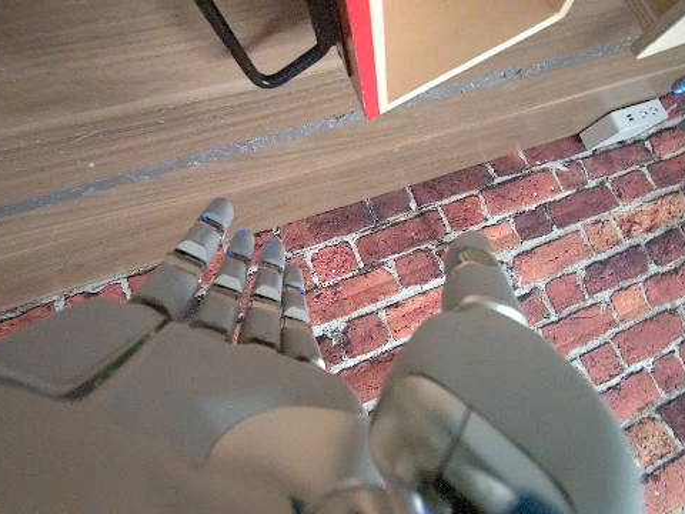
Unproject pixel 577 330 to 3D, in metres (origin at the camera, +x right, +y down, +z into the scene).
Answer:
(0.455, 0.135, 0.676)

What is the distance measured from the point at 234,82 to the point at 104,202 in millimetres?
193

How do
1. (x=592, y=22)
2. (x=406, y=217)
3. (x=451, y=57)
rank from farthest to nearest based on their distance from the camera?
(x=406, y=217), (x=592, y=22), (x=451, y=57)

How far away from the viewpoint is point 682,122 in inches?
34.52

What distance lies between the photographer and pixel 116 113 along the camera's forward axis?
0.229 metres

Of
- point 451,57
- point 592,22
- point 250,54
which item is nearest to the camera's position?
point 451,57

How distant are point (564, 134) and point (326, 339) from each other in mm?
659

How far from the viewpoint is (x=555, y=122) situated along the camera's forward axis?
0.651 m

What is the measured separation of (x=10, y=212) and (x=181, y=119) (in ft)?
0.631

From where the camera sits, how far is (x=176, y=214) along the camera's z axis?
0.397 m

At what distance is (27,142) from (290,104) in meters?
0.214

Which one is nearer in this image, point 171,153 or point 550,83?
point 171,153

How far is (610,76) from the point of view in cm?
55.6

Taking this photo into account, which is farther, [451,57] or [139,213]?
[139,213]

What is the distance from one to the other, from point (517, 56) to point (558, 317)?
482 mm

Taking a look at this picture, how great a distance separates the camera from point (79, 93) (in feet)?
0.669

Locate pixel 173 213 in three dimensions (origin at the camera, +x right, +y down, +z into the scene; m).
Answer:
(-0.221, -0.052, 0.391)

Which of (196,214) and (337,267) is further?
(337,267)

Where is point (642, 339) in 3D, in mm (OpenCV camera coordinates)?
(595, 154, 705)

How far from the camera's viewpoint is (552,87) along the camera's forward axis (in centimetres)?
51.0

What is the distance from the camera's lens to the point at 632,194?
793 millimetres

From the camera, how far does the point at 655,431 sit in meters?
0.643

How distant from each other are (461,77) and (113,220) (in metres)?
0.434
